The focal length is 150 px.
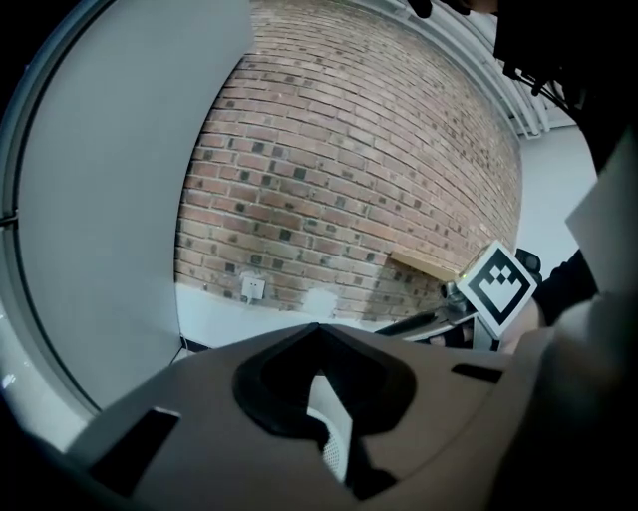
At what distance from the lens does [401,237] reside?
63.2 cm

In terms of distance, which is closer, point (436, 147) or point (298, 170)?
point (298, 170)

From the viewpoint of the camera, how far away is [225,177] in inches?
18.72

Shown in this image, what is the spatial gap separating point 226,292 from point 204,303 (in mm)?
121

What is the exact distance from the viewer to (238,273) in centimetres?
56.3

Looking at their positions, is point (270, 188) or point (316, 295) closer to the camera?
point (270, 188)

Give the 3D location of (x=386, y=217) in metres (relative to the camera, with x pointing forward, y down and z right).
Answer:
(0.600, -0.153, 0.295)

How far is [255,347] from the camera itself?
0.068 metres

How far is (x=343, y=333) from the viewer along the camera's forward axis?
0.087 m

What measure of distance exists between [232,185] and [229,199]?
2.10 inches

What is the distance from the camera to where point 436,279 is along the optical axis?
728 millimetres

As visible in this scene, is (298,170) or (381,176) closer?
(298,170)

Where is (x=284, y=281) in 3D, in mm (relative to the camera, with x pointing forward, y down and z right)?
(598, 120, -133)

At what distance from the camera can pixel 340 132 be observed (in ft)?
1.626

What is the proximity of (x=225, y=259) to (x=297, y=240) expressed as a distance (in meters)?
0.299

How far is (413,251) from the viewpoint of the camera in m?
0.659

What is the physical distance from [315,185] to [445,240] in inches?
29.38
